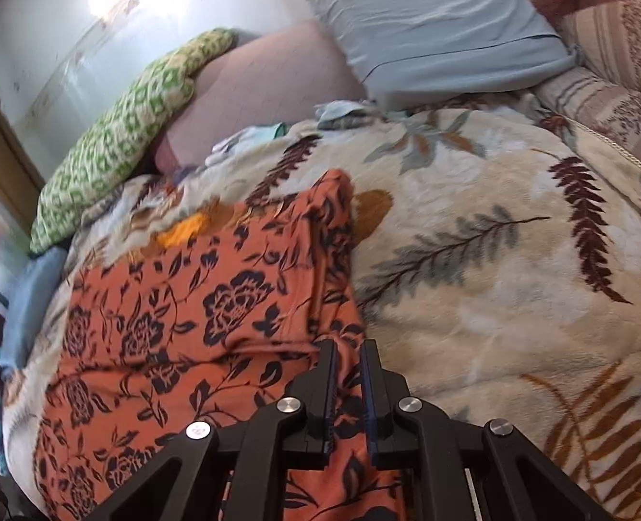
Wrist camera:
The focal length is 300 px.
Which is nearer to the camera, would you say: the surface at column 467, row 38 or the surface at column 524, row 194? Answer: The surface at column 524, row 194
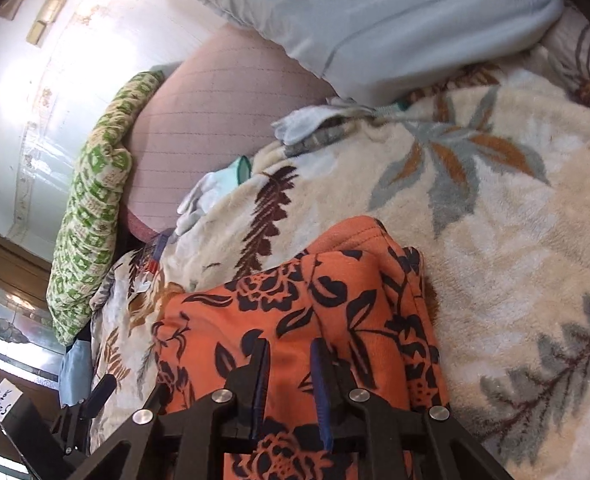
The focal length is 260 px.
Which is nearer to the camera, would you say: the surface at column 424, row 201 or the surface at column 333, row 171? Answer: The surface at column 424, row 201
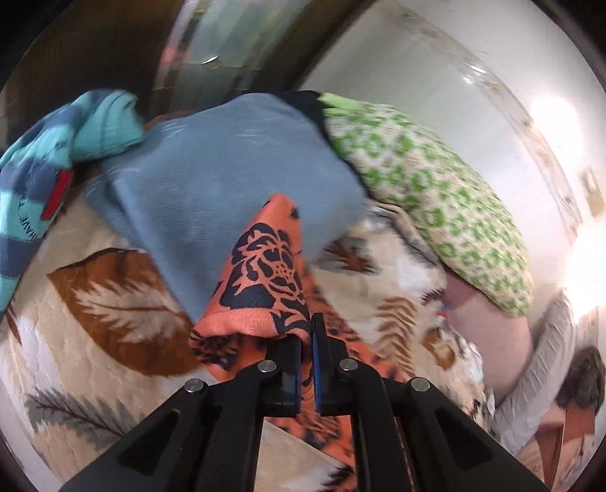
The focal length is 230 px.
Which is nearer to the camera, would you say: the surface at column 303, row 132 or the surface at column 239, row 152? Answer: The surface at column 239, row 152
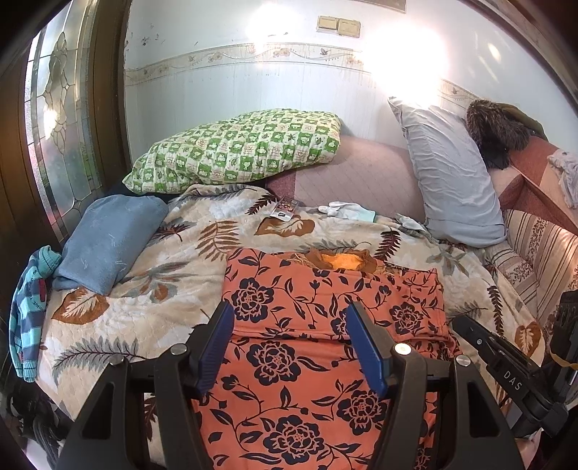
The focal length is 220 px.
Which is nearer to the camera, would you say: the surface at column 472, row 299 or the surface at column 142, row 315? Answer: The surface at column 142, row 315
